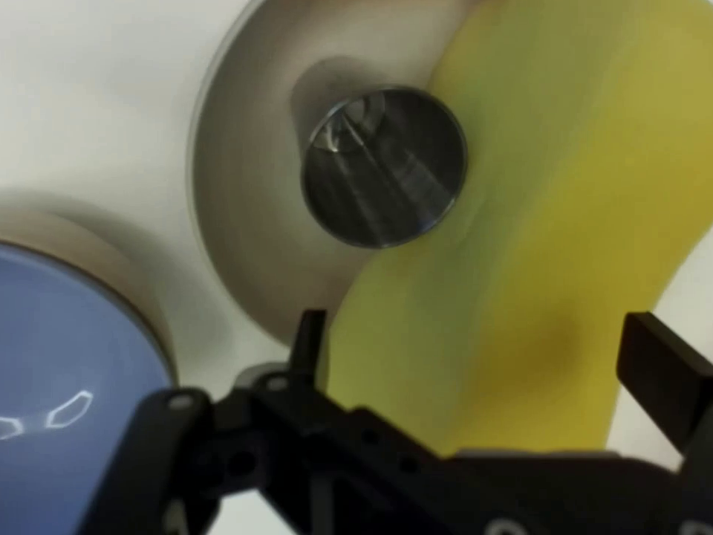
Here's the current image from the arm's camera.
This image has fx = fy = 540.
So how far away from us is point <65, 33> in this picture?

Seen from the camera, point <65, 33> lies at a depth of 9.0in.

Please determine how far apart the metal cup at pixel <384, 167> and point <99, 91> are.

The Euclidean distance from the metal cup at pixel <384, 167> to point <99, 91> measures 5.2in.

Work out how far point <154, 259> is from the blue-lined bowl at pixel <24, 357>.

The actual distance between point <154, 259> and the blue-lined bowl at pixel <24, 357> is close to 3.0in.

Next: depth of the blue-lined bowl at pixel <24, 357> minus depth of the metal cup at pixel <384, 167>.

Taking the metal cup at pixel <384, 167> as the reference, the blue-lined bowl at pixel <24, 357> is farther away by 2.3in.

